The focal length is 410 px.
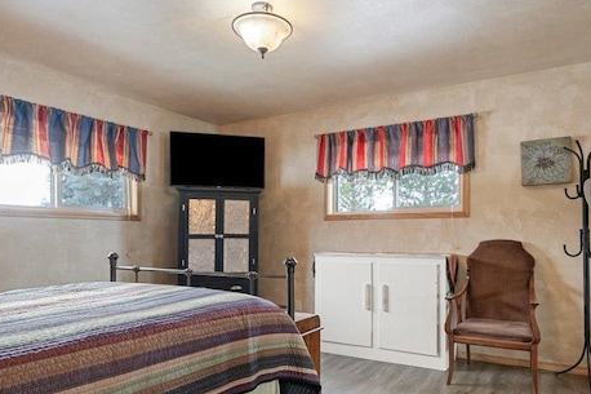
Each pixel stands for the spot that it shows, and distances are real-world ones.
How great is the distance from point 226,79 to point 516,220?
285 cm

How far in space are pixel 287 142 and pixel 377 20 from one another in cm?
229

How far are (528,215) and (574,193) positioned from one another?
0.39 meters

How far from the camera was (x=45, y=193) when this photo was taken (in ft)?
12.5

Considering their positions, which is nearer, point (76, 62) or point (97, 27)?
point (97, 27)

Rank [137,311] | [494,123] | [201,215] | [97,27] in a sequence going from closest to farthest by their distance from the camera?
[137,311] → [97,27] → [494,123] → [201,215]

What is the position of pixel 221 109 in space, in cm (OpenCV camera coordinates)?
(-80, -97, 473)

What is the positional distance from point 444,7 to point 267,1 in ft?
3.49

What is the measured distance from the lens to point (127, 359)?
142cm

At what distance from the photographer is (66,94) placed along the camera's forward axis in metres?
3.89

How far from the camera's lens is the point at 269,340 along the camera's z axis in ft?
6.31

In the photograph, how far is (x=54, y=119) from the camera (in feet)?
12.4

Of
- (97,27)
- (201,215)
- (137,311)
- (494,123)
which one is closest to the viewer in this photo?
(137,311)

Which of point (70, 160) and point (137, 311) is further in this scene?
point (70, 160)

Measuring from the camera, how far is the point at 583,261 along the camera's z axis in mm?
2990

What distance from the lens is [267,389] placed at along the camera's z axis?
2009 mm

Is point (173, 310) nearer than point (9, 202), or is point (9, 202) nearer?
point (173, 310)

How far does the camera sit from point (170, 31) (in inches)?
117

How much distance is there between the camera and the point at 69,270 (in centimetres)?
381

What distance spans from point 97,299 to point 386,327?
236 centimetres

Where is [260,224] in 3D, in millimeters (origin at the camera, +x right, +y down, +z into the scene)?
(-407, 330, 4984)

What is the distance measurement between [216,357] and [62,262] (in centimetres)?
268

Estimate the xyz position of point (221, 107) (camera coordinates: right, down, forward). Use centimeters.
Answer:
(-79, -97, 468)
